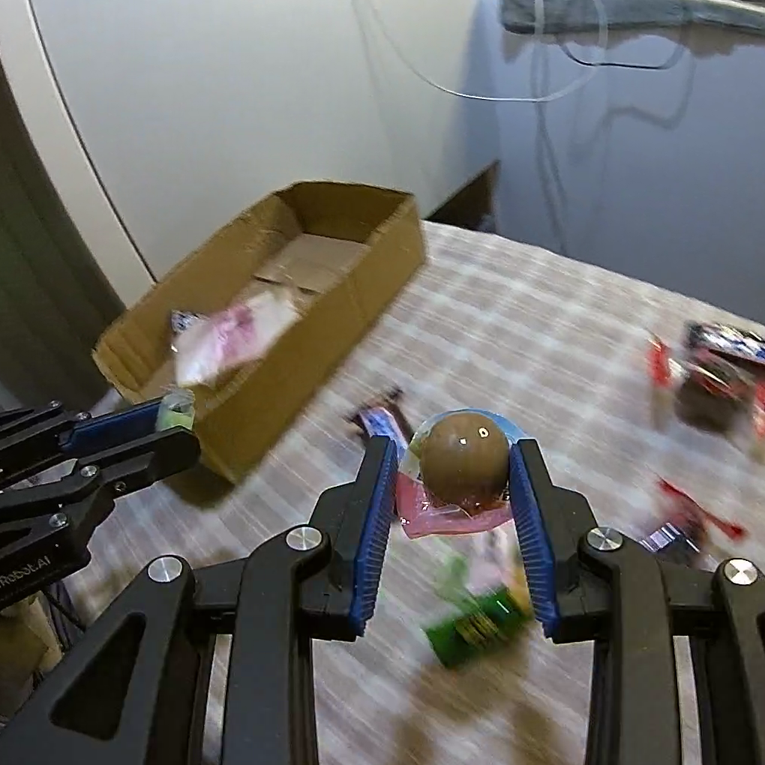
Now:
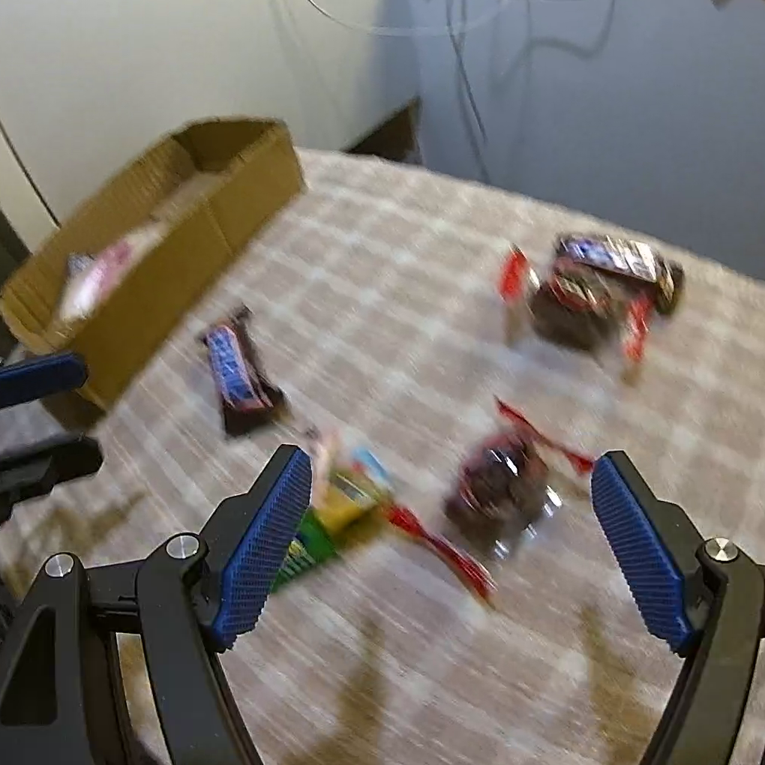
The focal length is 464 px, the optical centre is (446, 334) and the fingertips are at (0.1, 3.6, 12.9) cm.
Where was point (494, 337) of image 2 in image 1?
[642, 421]
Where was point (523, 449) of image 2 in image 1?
[698, 525]
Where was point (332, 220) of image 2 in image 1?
[465, 298]
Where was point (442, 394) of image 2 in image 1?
[603, 475]
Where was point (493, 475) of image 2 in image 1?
[675, 549]
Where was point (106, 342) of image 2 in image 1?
[240, 413]
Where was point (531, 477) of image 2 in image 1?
[703, 547]
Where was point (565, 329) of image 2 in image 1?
[706, 414]
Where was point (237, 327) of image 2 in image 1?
[392, 407]
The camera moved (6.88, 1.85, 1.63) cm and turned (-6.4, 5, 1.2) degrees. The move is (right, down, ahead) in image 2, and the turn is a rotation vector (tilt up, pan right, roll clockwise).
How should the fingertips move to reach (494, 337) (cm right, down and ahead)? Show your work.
In image 1: (642, 421)
Lens distortion: too large to triangulate
Depth ≈ 25.3 cm
Right of the camera = (x − centre x) × depth ÷ focal length = (494 − 446) × 25.3 ÷ 464 = 2.6 cm
Down from the camera = (y − centre y) × depth ÷ focal length = (337 − 334) × 25.3 ÷ 464 = 0.2 cm
From the fingertips = (right, down, depth) − fingertips = (2.6, 0.2, 25.3) − (0.1, 3.6, 12.9) = (2.5, -3.4, 12.4) cm
Between the fingers? no
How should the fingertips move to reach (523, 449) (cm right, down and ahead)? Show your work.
In image 1: (698, 525)
Lens distortion: too large to triangulate
Depth ≈ 17.7 cm
Right of the camera = (x − centre x) × depth ÷ focal length = (523 − 446) × 17.7 ÷ 464 = 2.9 cm
Down from the camera = (y − centre y) × depth ÷ focal length = (449 − 334) × 17.7 ÷ 464 = 4.4 cm
From the fingertips = (right, down, depth) − fingertips = (2.9, 4.4, 17.7) − (0.1, 3.6, 12.9) = (2.8, 0.8, 4.8) cm
Between the fingers? no
